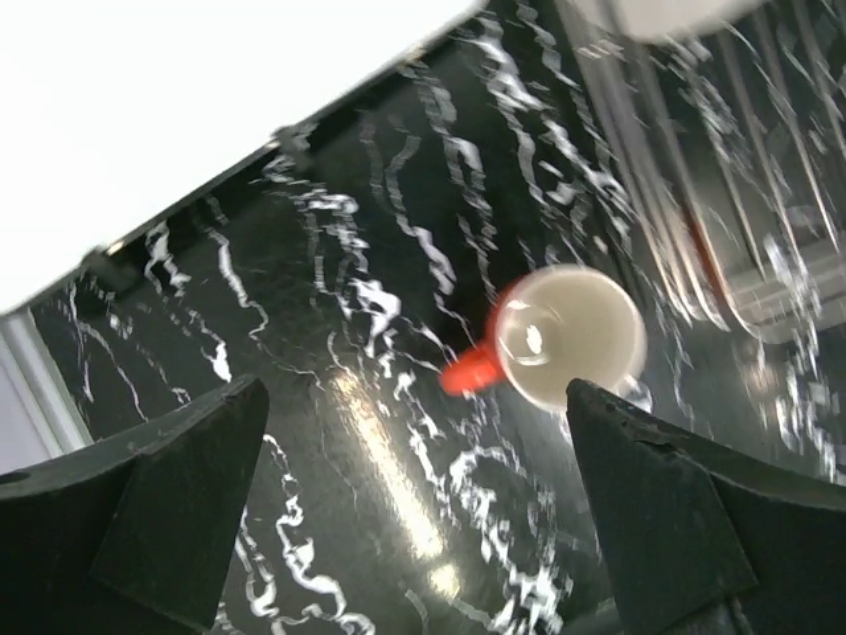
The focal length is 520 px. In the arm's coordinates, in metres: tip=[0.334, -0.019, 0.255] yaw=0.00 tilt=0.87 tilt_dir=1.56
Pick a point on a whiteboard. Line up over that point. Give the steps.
Whiteboard: at (134, 102)
Where the gripper would land: (415, 350)
Offset right in the picture ≈ -0.172 m
Offset up in the picture ≈ 0.151 m
Picture right, in the arm's axes = (cos(yaw), sin(yaw)) = (cos(0.00), sin(0.00)) = (1.000, 0.000)
Picture up, in the arm's axes = (-sin(yaw), cos(yaw)) = (0.000, 1.000)
Move = offset right × picture right + offset up × picture up = -0.172 × (1.000, 0.000) + 0.151 × (0.000, 1.000) = (-0.172, 0.151) m
Goal = tip + move = (0.334, -0.019) + (-0.172, 0.151) = (0.162, 0.132) m
Distance to move = √((-0.172)² + 0.151²) = 0.229 m
Lined up before the move (within 0.02 m)? 0.229 ≥ 0.02, so no
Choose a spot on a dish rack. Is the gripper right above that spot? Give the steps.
Dish rack: at (721, 119)
Where the gripper would land: (415, 350)
Offset right in the picture ≈ 0.233 m
Offset up in the picture ≈ 0.181 m
Picture right, in the arm's axes = (cos(yaw), sin(yaw)) = (cos(0.00), sin(0.00)) = (1.000, 0.000)
Picture up, in the arm's axes = (-sin(yaw), cos(yaw)) = (0.000, 1.000)
Move = offset right × picture right + offset up × picture up = 0.233 × (1.000, 0.000) + 0.181 × (0.000, 1.000) = (0.233, 0.181) m
Goal = tip + move = (0.334, -0.019) + (0.233, 0.181) = (0.567, 0.162) m
Distance to move = √(0.233² + 0.181²) = 0.295 m
Lined up (within 0.02 m)? 0.295 ≥ 0.02, so no
